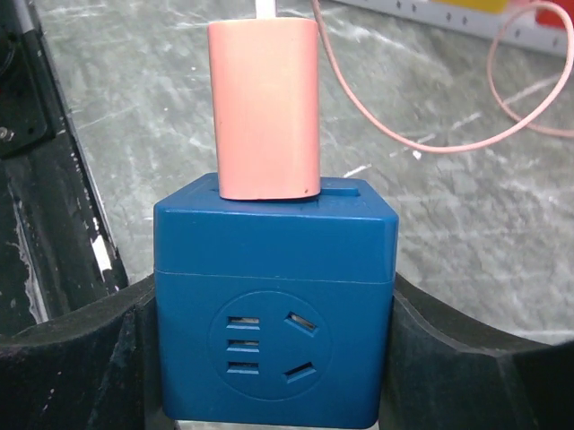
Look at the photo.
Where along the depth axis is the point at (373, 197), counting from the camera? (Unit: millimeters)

110 millimeters.

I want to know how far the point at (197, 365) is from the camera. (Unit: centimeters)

9.9 centimeters.

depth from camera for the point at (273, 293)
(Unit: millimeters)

93 millimeters.

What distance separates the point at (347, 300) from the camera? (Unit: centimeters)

9.3 centimeters.

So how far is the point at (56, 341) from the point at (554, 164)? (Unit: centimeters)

34.4 centimeters.

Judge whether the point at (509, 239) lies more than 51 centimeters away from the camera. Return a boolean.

False

